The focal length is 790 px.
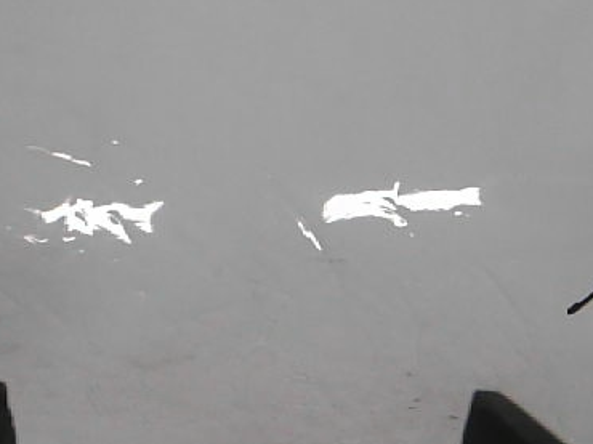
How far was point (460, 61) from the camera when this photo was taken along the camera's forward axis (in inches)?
10.54

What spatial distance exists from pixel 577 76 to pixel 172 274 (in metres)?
0.165

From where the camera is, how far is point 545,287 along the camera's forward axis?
0.973ft

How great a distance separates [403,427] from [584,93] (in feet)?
0.445

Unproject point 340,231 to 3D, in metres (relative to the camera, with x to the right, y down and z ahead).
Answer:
(0.014, 0.003, 0.253)

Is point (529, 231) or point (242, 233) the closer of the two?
point (242, 233)

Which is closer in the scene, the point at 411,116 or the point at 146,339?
the point at 146,339

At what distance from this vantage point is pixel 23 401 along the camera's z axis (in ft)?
0.695

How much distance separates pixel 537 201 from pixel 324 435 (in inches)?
4.45

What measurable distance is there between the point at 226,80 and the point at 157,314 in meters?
0.071

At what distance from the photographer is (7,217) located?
0.205 m

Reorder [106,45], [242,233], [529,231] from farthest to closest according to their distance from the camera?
[529,231] → [242,233] → [106,45]

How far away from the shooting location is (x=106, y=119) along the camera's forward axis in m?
0.215

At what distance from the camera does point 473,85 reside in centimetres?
27.1

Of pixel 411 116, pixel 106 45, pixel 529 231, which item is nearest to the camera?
pixel 106 45

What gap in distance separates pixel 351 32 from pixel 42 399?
5.61 inches

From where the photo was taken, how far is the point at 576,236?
0.301m

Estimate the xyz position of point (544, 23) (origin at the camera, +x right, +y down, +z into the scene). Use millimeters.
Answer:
(85, -69, 282)

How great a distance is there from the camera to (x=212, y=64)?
228 millimetres

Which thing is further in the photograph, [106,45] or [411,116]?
[411,116]

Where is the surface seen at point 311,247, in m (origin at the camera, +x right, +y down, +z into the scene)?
(0.005, 0.008, 0.249)

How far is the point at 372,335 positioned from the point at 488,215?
6.0cm

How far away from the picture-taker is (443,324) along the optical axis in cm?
27.7
